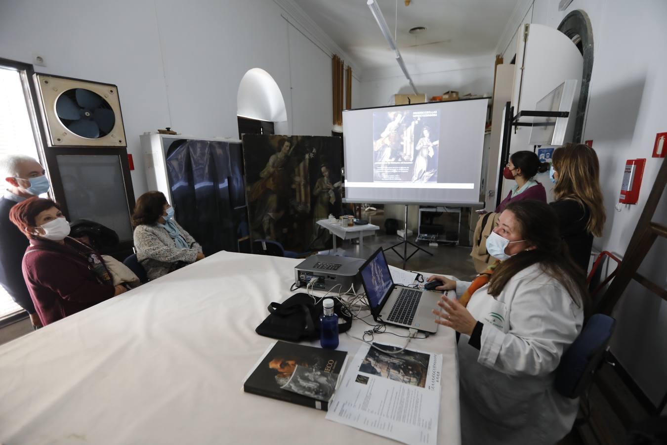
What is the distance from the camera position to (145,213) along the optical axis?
2.09 m

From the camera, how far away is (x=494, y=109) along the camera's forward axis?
3857mm

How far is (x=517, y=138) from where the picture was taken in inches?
105

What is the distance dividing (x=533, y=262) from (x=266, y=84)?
15.3 ft

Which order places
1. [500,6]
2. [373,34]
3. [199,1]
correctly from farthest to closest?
[373,34]
[500,6]
[199,1]

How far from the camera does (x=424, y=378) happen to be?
896 millimetres

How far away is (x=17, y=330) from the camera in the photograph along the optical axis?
7.27 feet

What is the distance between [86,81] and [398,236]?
4.54 meters

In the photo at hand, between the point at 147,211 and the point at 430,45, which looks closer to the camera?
the point at 147,211

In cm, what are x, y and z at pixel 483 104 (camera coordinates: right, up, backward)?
(156, 123, -297)

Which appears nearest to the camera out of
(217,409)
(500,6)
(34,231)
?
(217,409)

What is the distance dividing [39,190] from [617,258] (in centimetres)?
371

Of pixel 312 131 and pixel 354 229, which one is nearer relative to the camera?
pixel 354 229

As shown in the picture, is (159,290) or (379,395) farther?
(159,290)

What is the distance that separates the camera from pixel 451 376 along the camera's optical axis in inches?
35.7

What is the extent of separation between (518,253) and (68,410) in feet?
5.00

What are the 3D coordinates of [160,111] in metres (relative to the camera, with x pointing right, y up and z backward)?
(-1.71, 1.10, -2.83)

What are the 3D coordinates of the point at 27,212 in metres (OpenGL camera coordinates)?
(-1.55, 0.05, -1.45)

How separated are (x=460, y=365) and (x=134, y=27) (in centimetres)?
353

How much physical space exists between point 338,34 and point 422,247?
4454 millimetres

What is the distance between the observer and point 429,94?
7590 mm

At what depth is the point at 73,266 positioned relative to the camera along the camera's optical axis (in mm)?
1493

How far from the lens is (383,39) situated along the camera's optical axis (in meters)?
5.66
